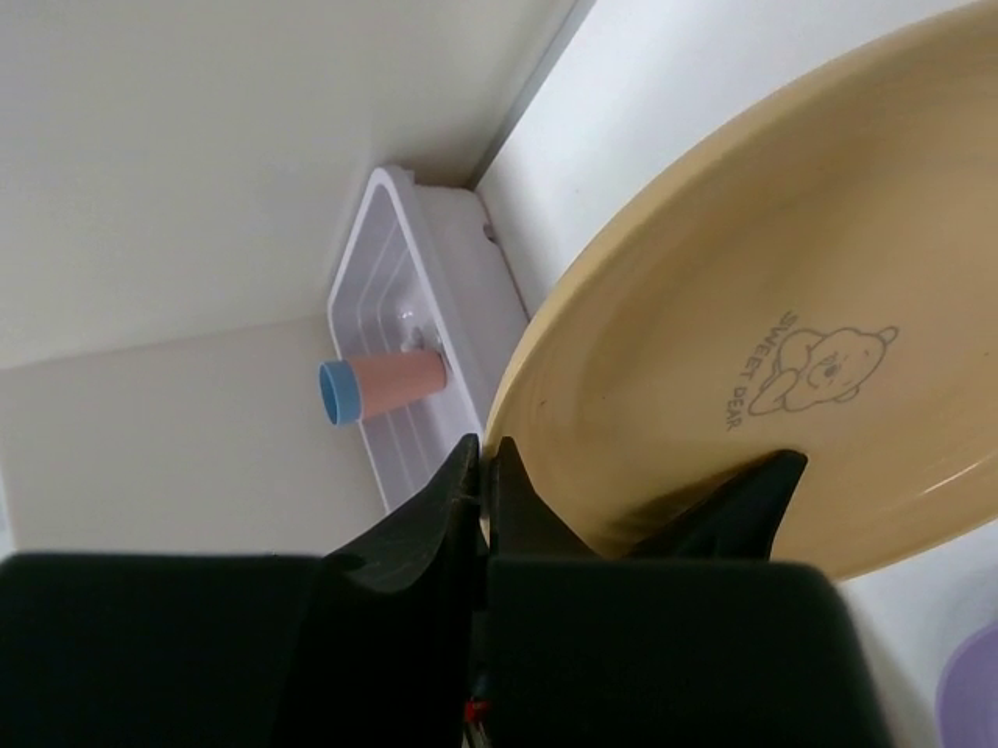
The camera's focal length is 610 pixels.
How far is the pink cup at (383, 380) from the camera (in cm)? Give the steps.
Real span: about 7.3 cm
Edges: (377, 355), (390, 408)
Apparent span = sqrt((390 - 377)^2 + (408 - 355)^2) = 55 px
Depth = focal length * real span / apparent span = 610 * 7.3 / 55 = 81.0 cm
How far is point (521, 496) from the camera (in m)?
0.102
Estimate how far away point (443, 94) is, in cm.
56.0
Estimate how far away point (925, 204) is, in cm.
14.0
